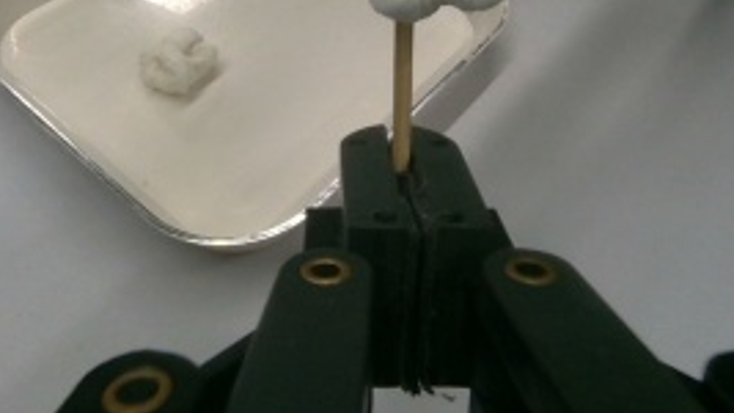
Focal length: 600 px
1. At what distance from the camera does the white marshmallow at pixel (180, 61) appear? Use a full sentence.
The camera's distance to the white marshmallow at pixel (180, 61) comes out to 19.0 cm.
2. Would a ruler show the white marshmallow at pixel (180, 61) as wider than 4.4 cm?
Nope
